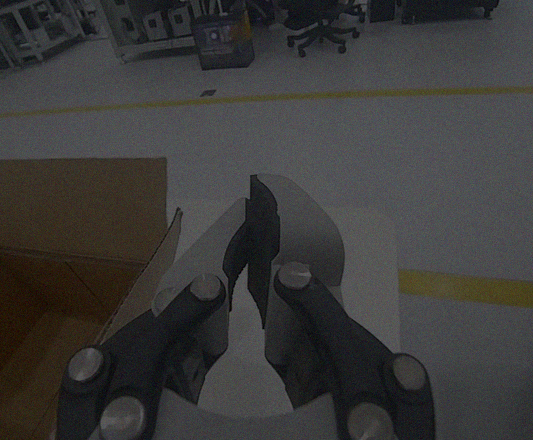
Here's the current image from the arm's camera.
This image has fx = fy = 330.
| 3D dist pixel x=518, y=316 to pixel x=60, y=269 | 1.22 metres |
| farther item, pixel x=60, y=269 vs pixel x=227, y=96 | pixel x=227, y=96 |
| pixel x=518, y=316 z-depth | 1.00 metres |
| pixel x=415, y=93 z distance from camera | 2.05 metres |
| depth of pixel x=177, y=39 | 3.25 metres |
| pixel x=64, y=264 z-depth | 0.40 metres |
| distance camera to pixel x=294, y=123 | 2.03 metres |
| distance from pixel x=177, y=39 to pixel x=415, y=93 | 2.48 metres |
